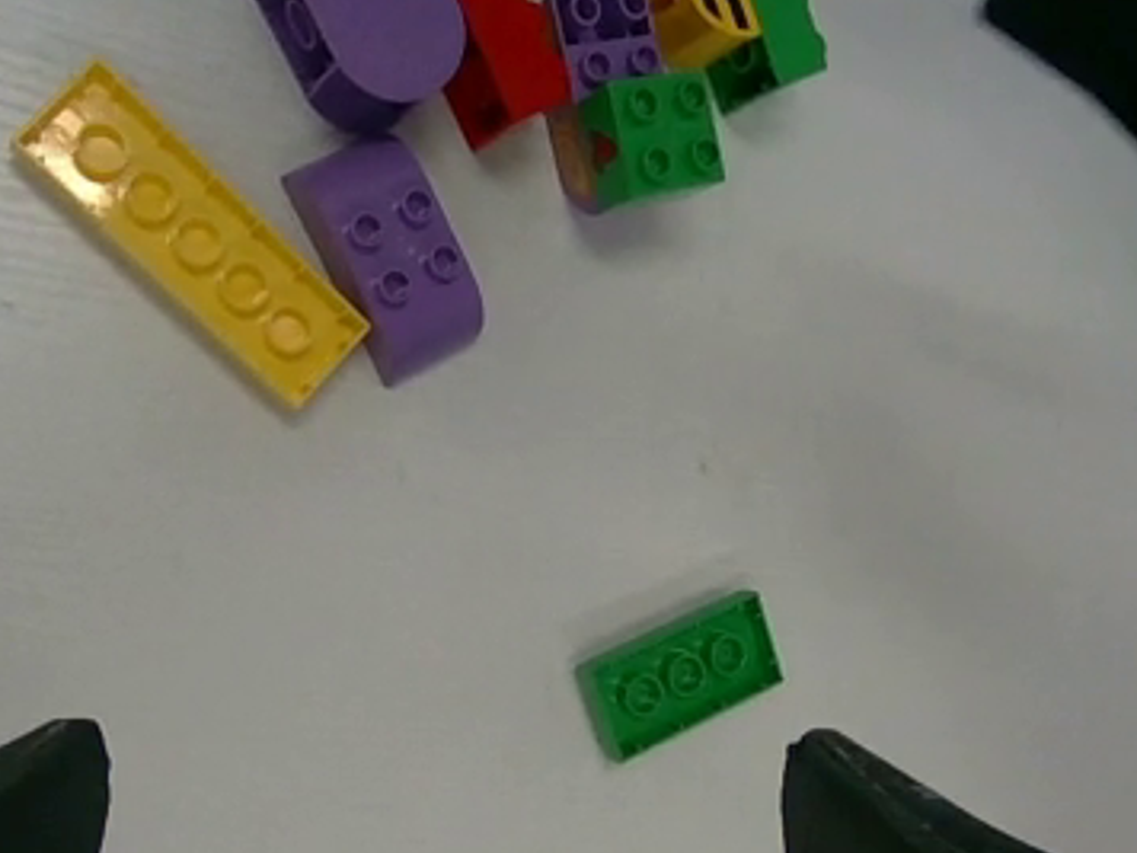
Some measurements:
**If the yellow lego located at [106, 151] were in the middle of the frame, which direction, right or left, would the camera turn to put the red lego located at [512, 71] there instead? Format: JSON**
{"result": "right"}

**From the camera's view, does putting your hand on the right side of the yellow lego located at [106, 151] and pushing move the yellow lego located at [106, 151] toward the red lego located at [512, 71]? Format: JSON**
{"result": "no"}

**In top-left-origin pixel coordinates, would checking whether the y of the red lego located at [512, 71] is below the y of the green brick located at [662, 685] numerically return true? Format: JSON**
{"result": "yes"}

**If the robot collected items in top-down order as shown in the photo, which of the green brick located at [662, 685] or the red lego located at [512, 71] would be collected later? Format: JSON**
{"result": "the green brick"}

